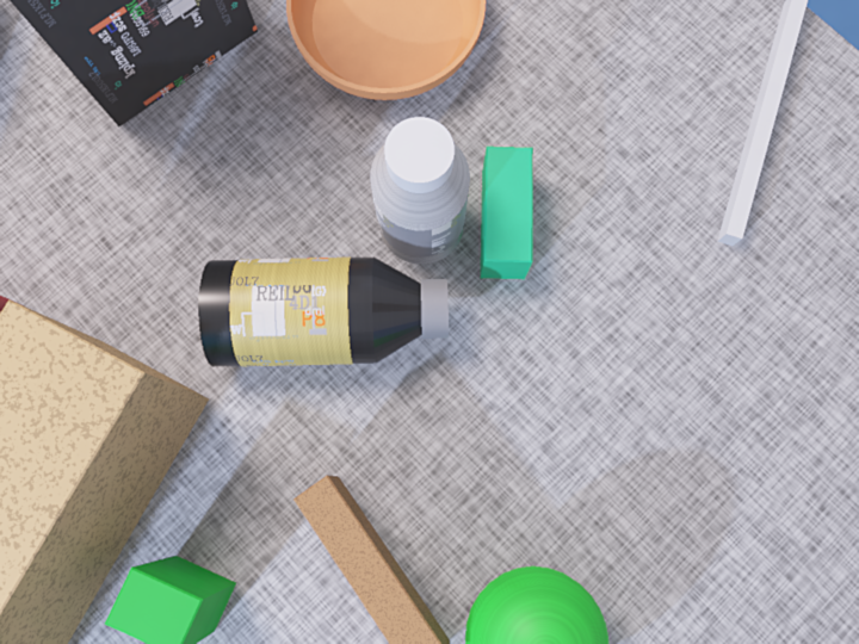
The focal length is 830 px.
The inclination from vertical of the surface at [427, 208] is 27°.
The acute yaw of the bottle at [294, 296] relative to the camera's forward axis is 89°.
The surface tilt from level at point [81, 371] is 0°.
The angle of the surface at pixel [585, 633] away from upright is 53°.
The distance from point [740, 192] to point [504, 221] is 133 millimetres.
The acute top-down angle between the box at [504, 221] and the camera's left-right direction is 88°.
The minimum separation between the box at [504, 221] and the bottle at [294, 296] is 20 millimetres.
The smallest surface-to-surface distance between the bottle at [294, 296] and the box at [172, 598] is 95 millimetres.
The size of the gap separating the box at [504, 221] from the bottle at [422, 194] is 9 millimetres.
